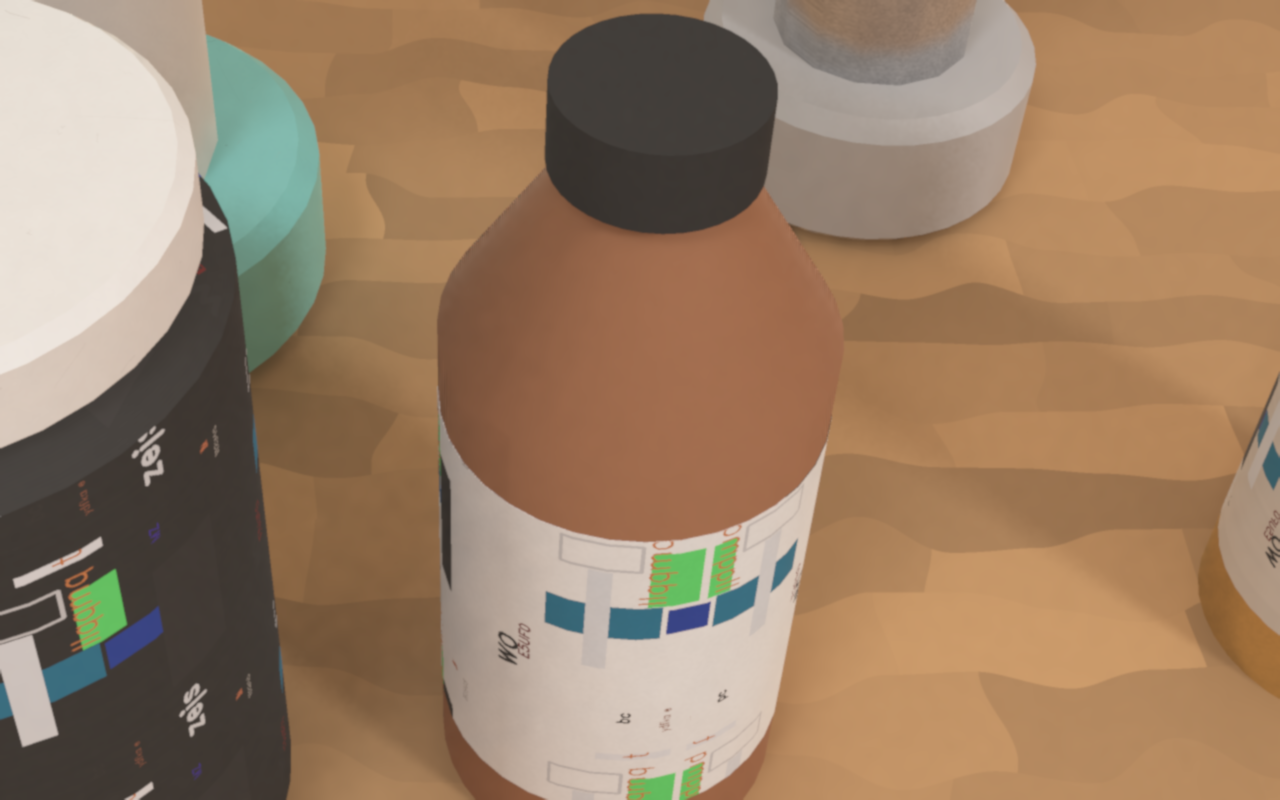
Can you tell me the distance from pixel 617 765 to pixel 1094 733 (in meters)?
0.10

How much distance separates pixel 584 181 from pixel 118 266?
60 mm

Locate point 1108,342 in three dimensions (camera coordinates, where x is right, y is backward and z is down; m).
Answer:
(0.103, -0.435, -0.013)

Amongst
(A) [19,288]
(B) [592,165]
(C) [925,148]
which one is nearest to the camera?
(A) [19,288]

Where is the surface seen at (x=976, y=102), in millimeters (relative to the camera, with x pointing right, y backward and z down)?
(74, -434, -65)

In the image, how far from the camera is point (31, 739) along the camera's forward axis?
259 millimetres

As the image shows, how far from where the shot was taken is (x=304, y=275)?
412 mm

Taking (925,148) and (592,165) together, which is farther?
(925,148)

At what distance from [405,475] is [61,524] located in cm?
16.1

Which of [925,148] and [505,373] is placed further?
[925,148]

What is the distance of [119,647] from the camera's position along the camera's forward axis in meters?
0.26

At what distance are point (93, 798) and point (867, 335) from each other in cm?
21.3

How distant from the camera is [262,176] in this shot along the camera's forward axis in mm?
402

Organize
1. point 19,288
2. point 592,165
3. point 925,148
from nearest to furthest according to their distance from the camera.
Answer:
1. point 19,288
2. point 592,165
3. point 925,148

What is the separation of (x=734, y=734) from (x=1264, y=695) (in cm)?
11.2

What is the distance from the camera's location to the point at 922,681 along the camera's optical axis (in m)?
0.37

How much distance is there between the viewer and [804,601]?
1.247 feet

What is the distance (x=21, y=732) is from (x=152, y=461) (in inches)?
1.72

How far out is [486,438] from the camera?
27.6cm

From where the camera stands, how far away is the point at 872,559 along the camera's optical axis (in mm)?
388

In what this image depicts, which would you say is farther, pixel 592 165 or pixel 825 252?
pixel 825 252

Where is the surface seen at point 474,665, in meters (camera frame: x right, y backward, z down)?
(-0.026, -0.317, 0.043)

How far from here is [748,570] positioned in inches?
11.46
